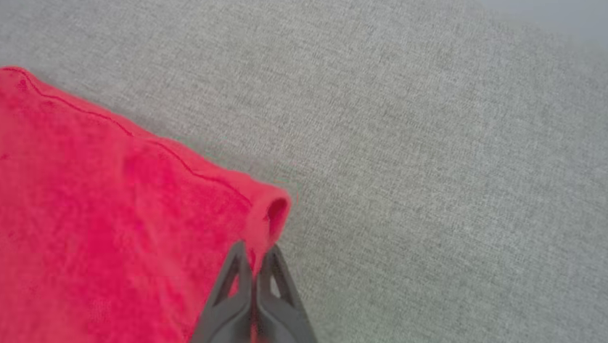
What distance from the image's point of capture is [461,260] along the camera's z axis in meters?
0.170

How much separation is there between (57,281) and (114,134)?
0.075m

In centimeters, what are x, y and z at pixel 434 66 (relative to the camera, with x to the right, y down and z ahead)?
(7.0, -5.7, 21.6)

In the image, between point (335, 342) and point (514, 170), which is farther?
point (514, 170)

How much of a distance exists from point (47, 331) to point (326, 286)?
0.125m

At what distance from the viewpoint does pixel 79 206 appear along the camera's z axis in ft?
0.508

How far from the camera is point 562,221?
0.184 metres

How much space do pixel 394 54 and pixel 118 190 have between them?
0.165m

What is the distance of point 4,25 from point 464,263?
29.2 cm

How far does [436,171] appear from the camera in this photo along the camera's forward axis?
0.612ft

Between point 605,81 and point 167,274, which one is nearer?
point 167,274

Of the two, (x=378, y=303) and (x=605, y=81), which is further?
(x=605, y=81)

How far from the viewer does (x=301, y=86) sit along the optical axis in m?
0.200

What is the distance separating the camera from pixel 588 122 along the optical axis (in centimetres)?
21.1

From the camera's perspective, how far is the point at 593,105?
217 mm

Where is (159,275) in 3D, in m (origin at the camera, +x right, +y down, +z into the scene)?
(-0.063, 0.045, 0.145)

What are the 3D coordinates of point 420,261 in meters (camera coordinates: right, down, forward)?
(0.053, 0.041, 0.168)

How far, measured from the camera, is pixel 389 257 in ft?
0.548

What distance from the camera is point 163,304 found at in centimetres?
14.1

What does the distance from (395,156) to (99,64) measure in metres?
0.169
